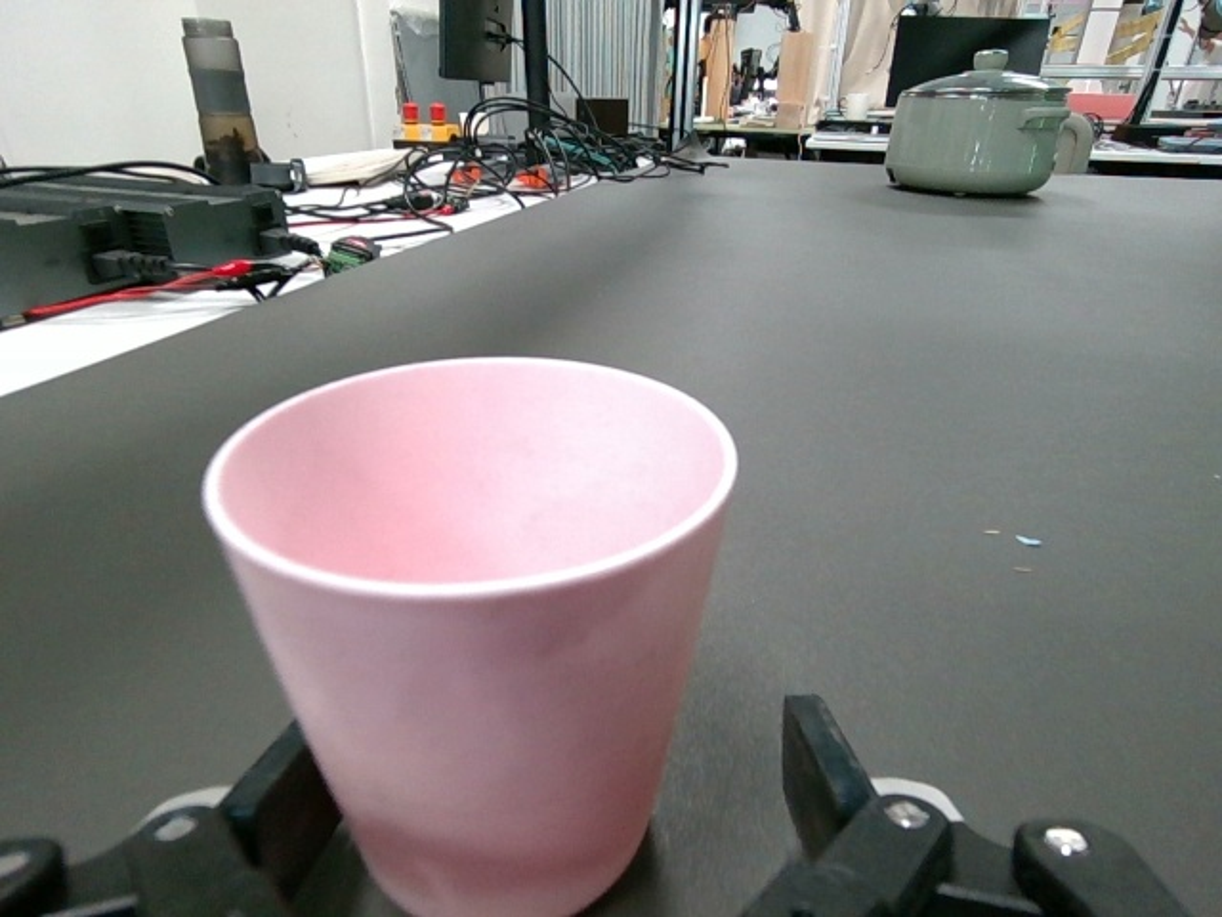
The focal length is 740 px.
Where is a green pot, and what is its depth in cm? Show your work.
Position in the image: (976, 128)
Endpoints: (895, 114), (1059, 129)
Size in pixels = √((1059 − 895)² + (129 − 114)²) = 165 px
Actual size ≈ 22.6 cm
Distance = focal length × actual size / size in pixels = 740 × 22.6 / 165 = 101.4 cm
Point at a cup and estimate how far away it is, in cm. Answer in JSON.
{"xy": [480, 621], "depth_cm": 8.0}
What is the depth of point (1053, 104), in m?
1.01
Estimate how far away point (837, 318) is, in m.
0.49
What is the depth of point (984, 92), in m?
1.03
